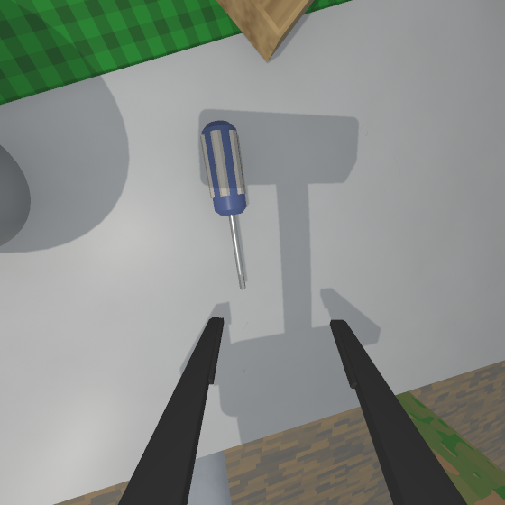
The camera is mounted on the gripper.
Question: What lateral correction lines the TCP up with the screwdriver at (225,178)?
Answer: 2.8 cm left.

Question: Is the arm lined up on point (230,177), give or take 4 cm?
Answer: No.

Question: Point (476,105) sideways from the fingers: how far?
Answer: 15.8 cm right.

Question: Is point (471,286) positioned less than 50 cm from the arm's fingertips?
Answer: Yes.

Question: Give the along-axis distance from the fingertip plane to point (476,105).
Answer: 12.7 cm.

